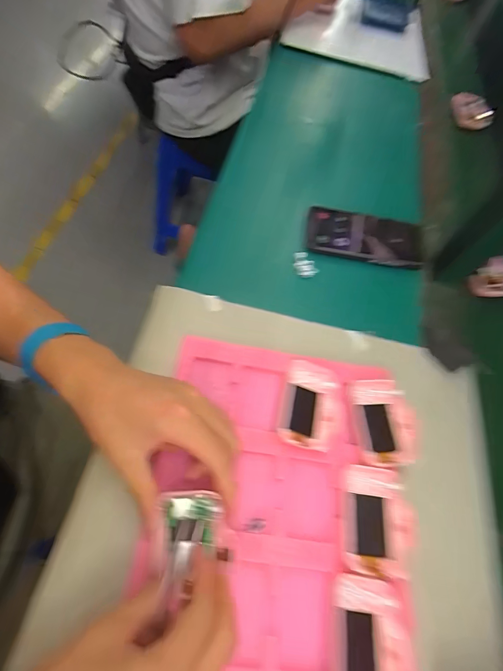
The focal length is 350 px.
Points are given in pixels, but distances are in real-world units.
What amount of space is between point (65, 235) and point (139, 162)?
1.556 feet

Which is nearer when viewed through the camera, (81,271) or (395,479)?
(395,479)

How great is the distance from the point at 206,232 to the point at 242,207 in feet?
0.56

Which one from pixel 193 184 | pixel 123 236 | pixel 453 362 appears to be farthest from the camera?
pixel 123 236

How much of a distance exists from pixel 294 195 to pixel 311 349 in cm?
82.3

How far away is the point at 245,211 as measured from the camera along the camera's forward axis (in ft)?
3.92

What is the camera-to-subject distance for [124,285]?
5.213 ft

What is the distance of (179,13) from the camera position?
2.530ft

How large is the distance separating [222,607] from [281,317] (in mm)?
274

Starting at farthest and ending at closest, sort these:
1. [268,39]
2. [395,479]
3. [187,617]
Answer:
[268,39] → [395,479] → [187,617]

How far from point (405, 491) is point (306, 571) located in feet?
0.37

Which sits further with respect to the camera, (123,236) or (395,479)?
(123,236)

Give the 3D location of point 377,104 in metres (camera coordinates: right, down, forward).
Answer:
(0.279, -0.510, 0.778)

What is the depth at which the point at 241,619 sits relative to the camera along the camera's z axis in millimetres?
270

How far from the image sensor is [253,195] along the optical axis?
1.16 m

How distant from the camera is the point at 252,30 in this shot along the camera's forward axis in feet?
2.27

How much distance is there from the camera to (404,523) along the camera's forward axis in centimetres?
31.1

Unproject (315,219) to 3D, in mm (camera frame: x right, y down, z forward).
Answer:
(89, -161, 489)

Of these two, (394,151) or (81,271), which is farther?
(81,271)

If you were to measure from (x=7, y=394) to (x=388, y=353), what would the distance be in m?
0.47

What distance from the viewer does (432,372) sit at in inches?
15.61

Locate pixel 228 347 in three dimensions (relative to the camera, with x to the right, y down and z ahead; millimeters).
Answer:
(-25, 13, 374)

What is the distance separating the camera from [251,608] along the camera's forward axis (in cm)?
27.4
